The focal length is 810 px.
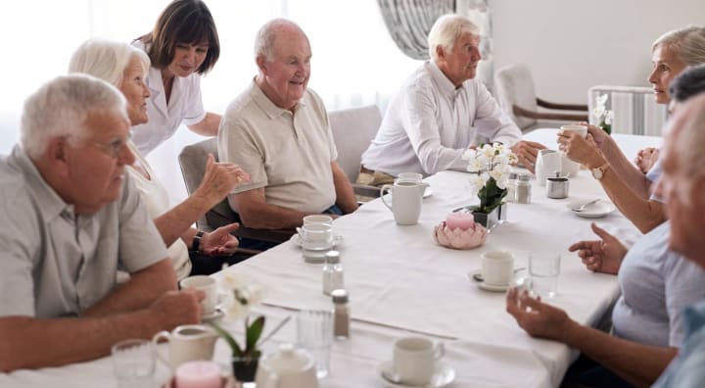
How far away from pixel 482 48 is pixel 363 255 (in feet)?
13.6

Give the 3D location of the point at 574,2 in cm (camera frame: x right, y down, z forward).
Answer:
(163, -141, 599)

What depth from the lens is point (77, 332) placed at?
1528 mm

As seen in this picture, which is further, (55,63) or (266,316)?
(55,63)

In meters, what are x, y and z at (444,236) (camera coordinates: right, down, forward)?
(0.26, 0.12, 2.28)

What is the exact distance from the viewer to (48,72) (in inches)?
133

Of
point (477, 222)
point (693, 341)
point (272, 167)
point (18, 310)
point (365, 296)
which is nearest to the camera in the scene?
point (693, 341)

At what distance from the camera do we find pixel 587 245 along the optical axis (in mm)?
2145

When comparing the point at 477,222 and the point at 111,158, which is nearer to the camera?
the point at 111,158

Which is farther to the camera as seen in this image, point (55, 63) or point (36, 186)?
point (55, 63)

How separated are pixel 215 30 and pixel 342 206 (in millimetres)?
848

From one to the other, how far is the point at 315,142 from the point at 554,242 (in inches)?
43.9

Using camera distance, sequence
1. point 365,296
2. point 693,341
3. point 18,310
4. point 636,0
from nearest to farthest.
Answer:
point 693,341, point 18,310, point 365,296, point 636,0

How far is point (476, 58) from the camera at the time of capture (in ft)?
12.3

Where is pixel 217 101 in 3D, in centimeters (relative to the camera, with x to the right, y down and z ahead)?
(-69, -47, 417)

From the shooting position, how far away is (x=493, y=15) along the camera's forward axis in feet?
20.5

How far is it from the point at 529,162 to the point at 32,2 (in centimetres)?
209

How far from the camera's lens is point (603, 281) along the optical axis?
6.65 feet

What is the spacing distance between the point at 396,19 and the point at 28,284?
4.14 m

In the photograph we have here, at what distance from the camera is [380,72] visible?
5.41 meters

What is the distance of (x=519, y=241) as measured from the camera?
2361 millimetres

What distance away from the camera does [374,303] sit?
1.86 m

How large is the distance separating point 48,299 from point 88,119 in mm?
377
